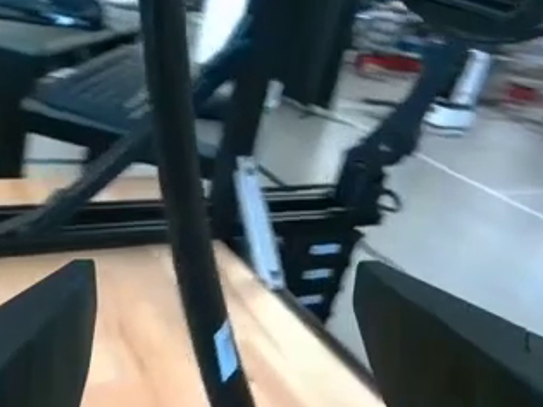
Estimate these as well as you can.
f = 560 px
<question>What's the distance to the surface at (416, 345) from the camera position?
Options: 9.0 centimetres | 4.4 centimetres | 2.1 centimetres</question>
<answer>9.0 centimetres</answer>
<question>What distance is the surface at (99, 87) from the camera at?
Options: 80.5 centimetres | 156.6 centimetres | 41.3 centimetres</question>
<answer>80.5 centimetres</answer>
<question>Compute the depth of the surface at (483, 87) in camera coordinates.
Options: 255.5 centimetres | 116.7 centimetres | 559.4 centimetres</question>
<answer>559.4 centimetres</answer>
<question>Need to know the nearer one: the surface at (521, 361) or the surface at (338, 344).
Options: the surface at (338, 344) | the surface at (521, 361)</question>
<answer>the surface at (521, 361)</answer>
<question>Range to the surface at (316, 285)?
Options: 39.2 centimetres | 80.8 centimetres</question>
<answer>80.8 centimetres</answer>
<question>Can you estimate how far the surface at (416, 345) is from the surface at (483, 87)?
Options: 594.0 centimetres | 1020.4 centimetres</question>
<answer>594.0 centimetres</answer>
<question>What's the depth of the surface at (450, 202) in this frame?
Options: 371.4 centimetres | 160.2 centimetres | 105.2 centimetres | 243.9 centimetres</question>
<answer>371.4 centimetres</answer>
